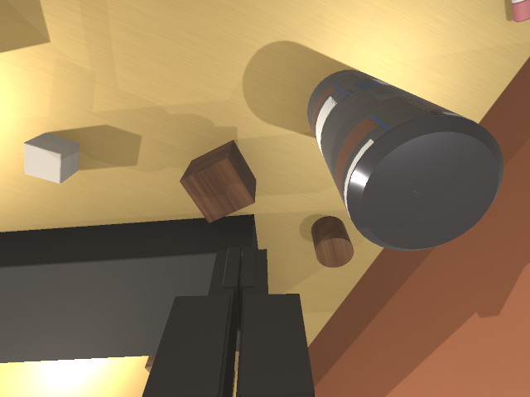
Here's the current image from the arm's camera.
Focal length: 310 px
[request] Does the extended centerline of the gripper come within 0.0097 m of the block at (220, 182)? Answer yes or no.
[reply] No
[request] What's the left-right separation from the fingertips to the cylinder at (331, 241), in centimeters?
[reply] 6.3 right
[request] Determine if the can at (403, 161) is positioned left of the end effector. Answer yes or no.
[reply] No
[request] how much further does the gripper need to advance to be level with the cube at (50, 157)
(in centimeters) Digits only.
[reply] 9.5
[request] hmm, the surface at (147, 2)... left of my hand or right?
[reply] left
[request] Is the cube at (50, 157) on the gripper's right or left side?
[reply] left
